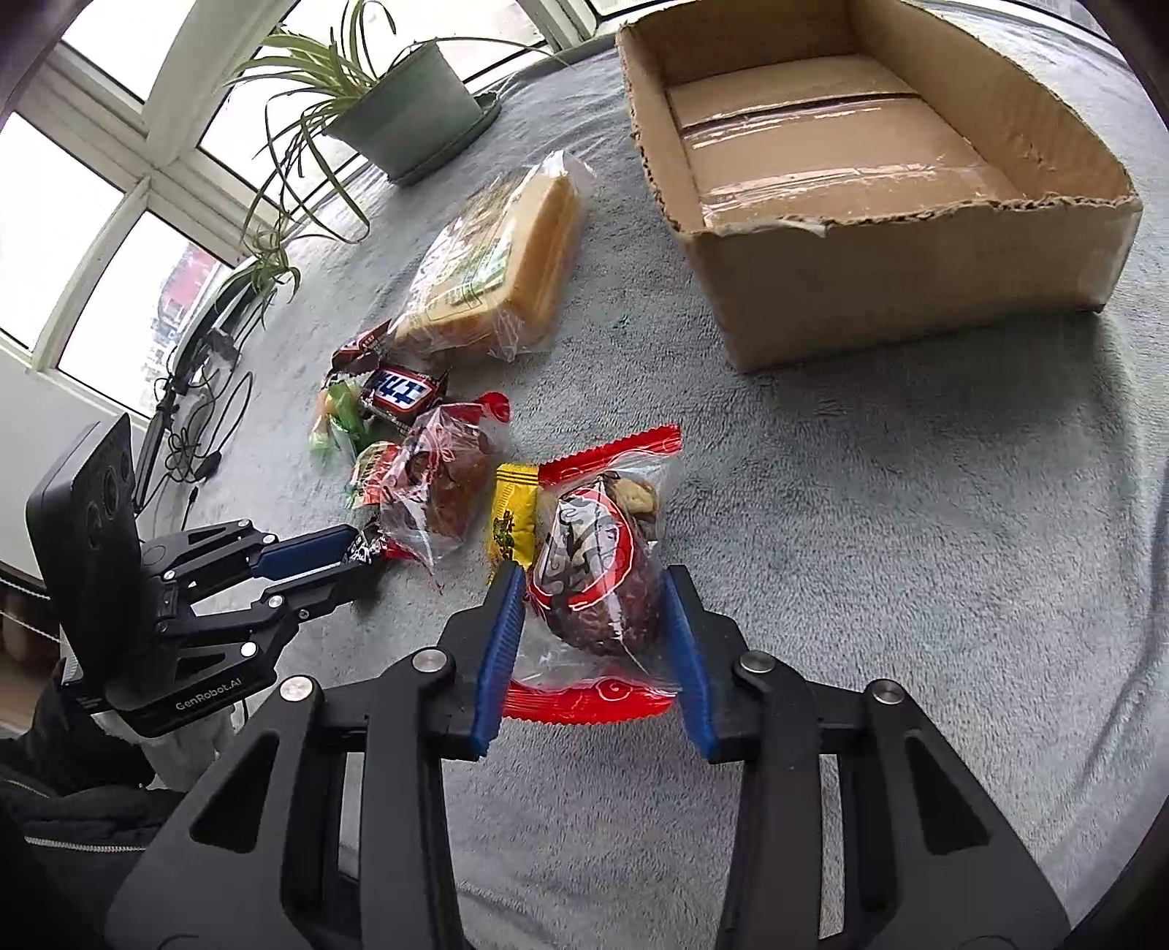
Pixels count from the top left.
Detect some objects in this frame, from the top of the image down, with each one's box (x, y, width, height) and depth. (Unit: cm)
1. packaged bread: [390, 151, 202, 209], 17.7 cm
2. brown candy bar: [361, 365, 86, 68], 20.0 cm
3. yellow candy wrapper: [487, 464, 51, 107], 13.7 cm

